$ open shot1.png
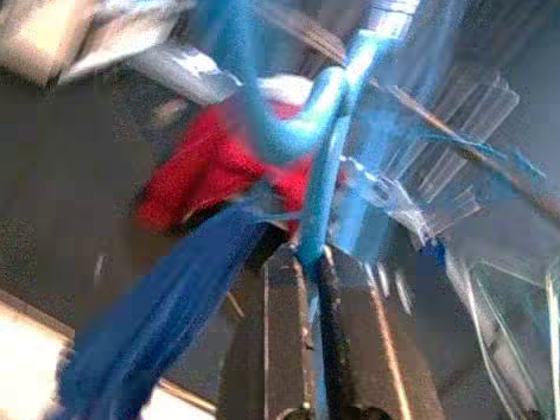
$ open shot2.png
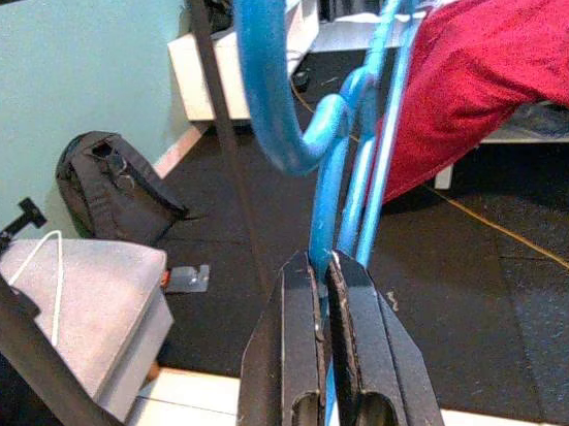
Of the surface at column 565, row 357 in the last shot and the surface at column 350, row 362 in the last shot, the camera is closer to the surface at column 350, row 362 in the last shot.
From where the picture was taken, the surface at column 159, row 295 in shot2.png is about 876 mm away.
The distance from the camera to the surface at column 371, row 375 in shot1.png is 71 mm.
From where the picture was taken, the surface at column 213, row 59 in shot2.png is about 437 mm away.
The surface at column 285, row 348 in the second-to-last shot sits 75 mm from the camera.
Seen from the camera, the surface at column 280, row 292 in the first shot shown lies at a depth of 86 mm.
